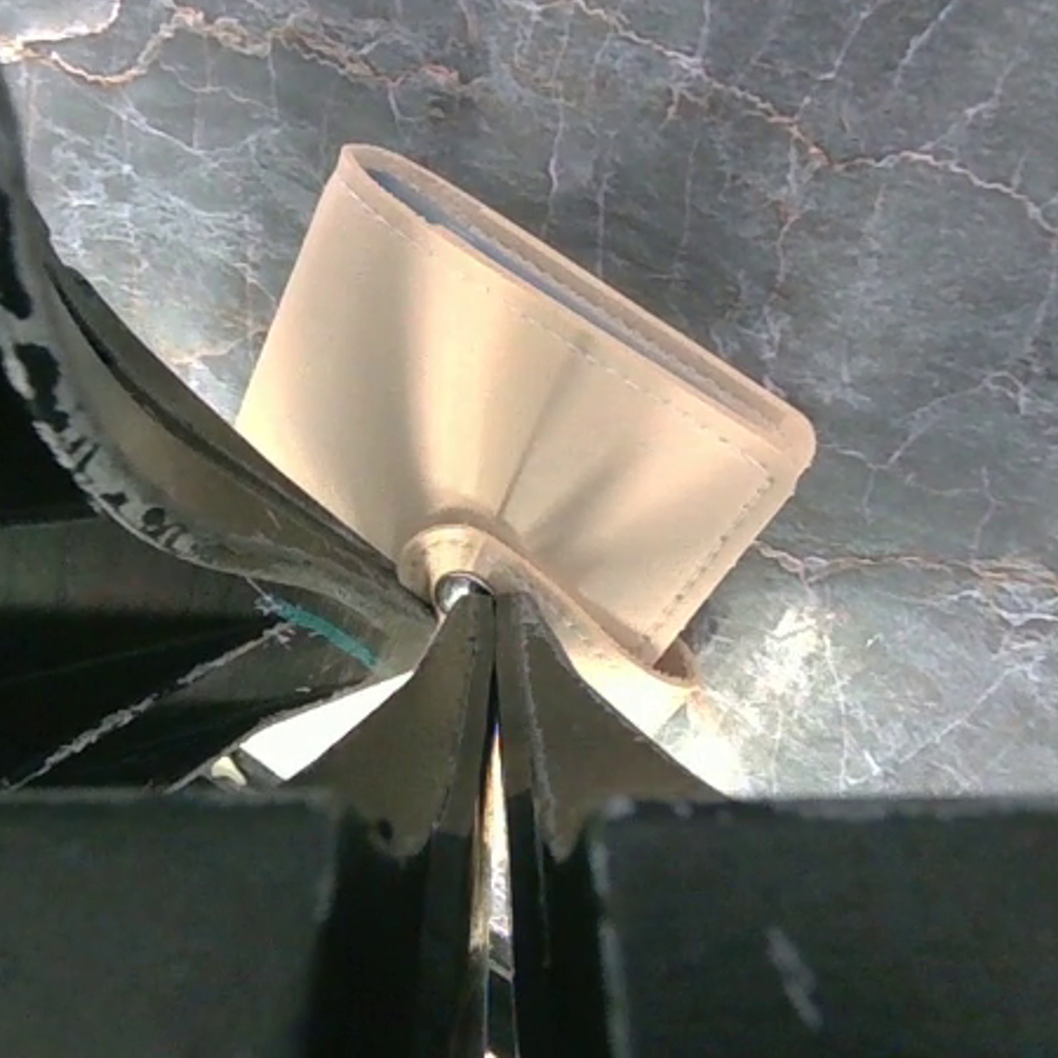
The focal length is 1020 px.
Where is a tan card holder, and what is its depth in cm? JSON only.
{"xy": [537, 445], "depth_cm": 14.1}
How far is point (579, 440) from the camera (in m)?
0.139
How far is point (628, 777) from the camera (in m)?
0.082
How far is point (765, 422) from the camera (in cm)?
13.8
